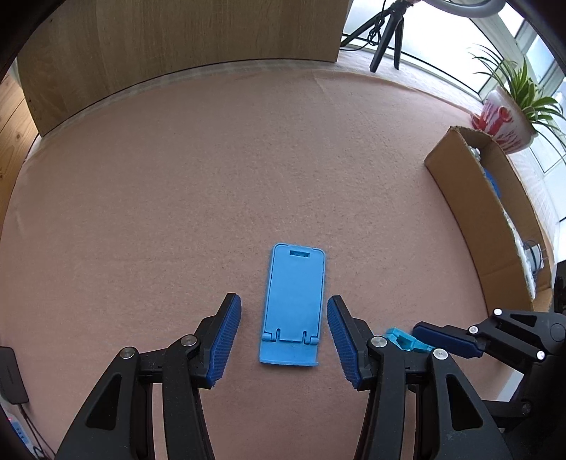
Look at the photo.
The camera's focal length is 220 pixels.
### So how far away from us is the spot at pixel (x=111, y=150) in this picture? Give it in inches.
about 6.3in

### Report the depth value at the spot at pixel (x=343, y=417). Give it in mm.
about 113mm

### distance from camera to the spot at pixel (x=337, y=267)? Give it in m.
about 0.151m

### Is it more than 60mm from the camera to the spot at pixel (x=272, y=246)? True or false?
true

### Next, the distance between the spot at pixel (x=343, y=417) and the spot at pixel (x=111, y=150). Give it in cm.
about 31.6cm

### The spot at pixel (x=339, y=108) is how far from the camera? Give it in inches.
about 8.7in

